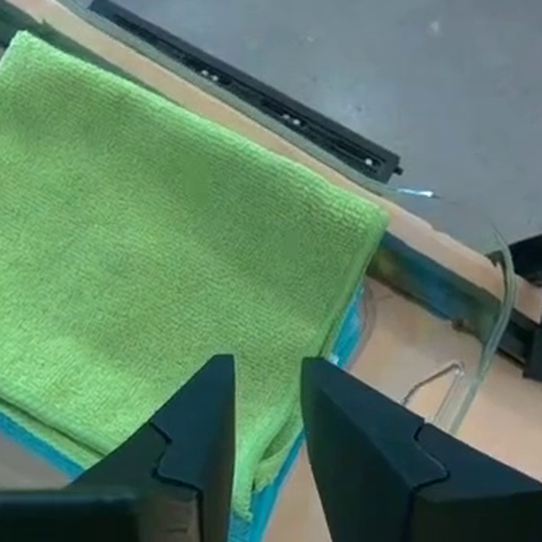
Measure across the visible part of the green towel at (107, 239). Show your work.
Physical size: about 14.5 cm
Edges: (17, 420), (175, 104)
Size in the image = sqrt((175 - 17)^2 + (420 - 104)^2) = 353 px
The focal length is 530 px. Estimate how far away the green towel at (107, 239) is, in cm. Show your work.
Depth = focal length * physical size / size in the image = 530 * 14.5 / 353 = 21.8 cm
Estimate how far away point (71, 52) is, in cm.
28.2
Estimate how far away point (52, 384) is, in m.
0.206
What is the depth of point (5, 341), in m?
0.207
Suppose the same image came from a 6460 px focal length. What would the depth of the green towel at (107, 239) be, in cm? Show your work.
Depth = focal length * physical size / size in the image = 6460 * 14.5 / 353 = 265.4 cm
